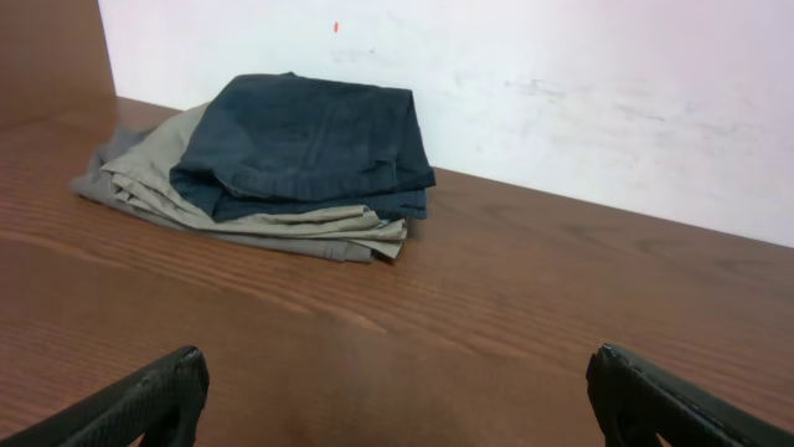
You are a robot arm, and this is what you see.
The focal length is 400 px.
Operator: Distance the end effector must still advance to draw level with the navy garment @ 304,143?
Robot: About 35.6 centimeters.
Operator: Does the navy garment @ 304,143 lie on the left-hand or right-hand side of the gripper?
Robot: Left.
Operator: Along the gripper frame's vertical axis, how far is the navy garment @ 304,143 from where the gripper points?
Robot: Down: 4.0 centimeters.
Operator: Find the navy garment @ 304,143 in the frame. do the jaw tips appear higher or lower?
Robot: Lower.
